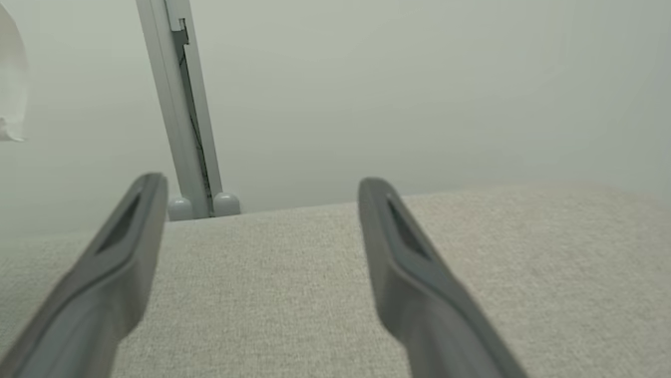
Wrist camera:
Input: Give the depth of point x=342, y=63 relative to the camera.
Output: Roughly 63.2 cm
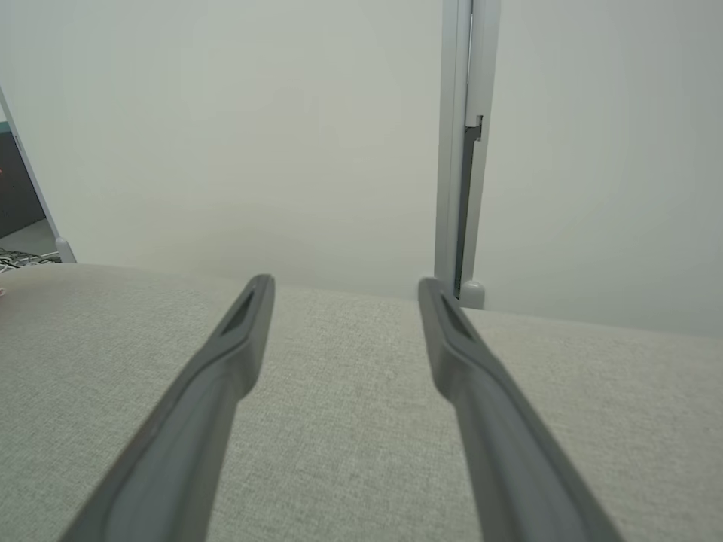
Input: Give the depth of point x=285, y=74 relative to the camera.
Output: Roughly 55.2 cm
